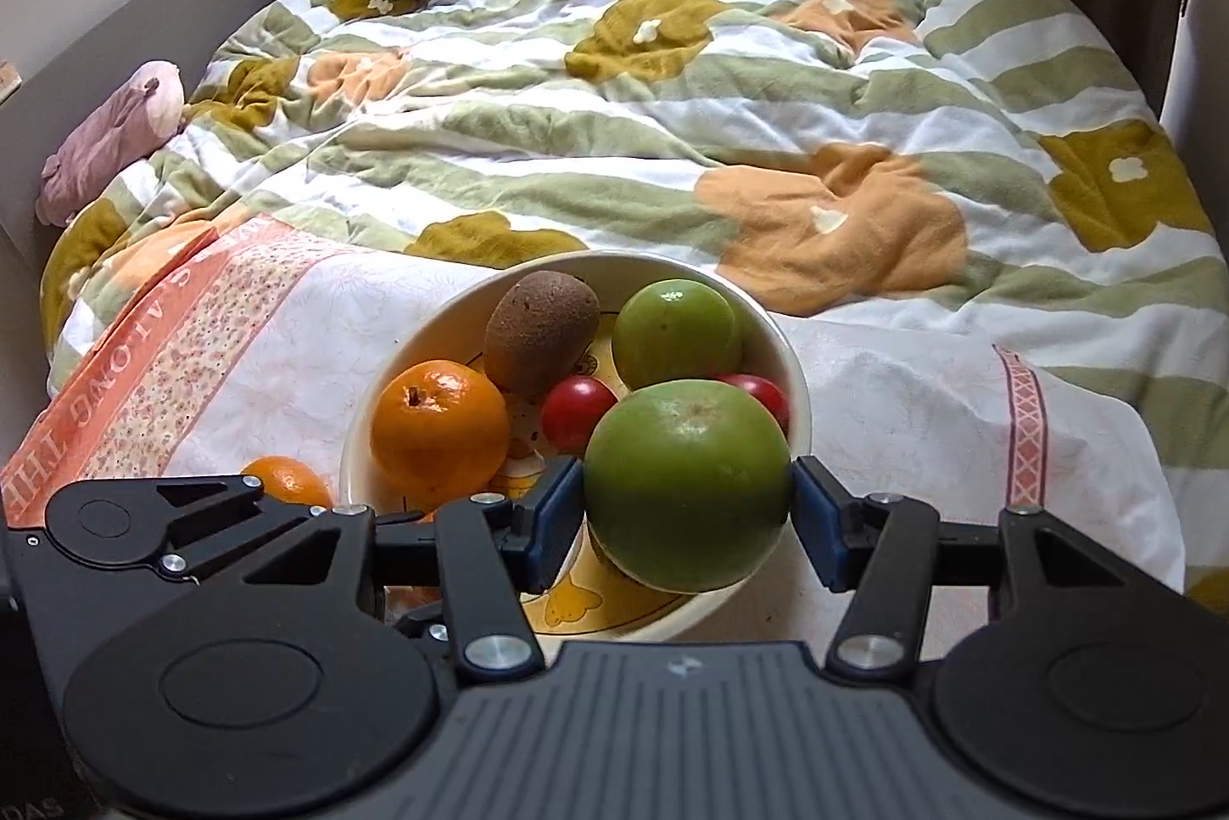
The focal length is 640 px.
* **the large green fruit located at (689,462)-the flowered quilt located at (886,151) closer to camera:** the large green fruit
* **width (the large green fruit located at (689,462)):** 4 cm
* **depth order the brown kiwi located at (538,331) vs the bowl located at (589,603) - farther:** the brown kiwi
